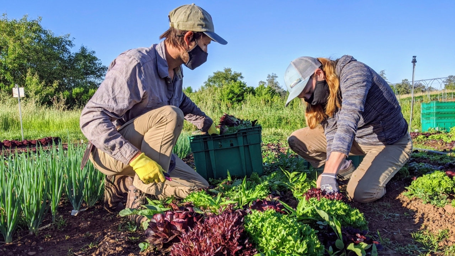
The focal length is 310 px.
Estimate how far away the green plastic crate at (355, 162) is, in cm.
351.2
